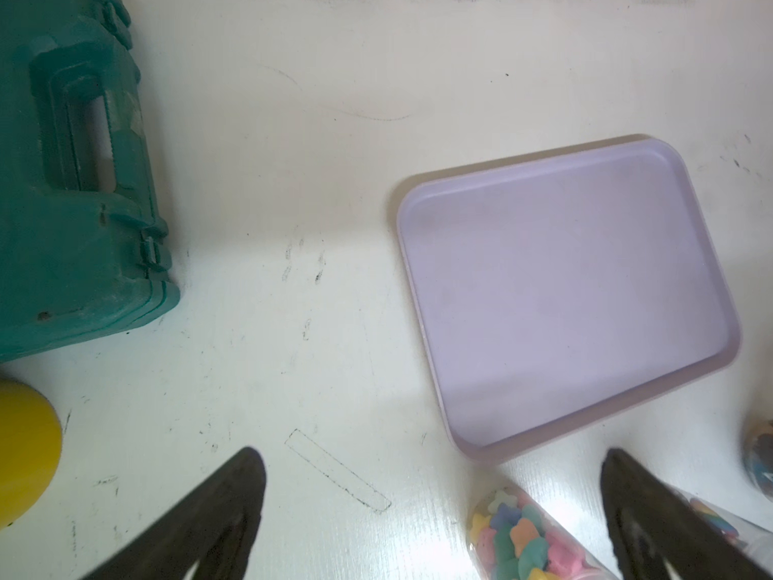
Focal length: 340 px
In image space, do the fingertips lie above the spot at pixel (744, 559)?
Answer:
yep
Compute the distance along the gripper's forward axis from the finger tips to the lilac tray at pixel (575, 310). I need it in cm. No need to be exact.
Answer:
20 cm
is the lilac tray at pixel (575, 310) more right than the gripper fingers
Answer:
yep
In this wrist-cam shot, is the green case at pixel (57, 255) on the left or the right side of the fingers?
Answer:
left
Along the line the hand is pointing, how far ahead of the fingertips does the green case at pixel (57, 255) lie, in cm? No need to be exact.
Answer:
12 cm
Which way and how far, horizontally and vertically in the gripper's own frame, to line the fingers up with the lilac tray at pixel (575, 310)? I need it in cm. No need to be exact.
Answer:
right: 13 cm; down: 8 cm
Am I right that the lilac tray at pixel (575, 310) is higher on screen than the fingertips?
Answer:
yep
